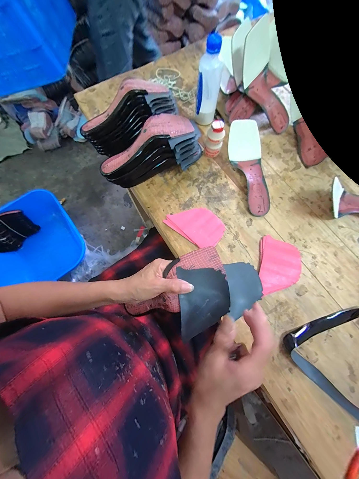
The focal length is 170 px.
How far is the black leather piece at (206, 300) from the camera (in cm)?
28.4
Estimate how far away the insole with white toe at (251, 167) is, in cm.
42.4
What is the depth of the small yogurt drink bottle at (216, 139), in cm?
44.1
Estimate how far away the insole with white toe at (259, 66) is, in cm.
45.3
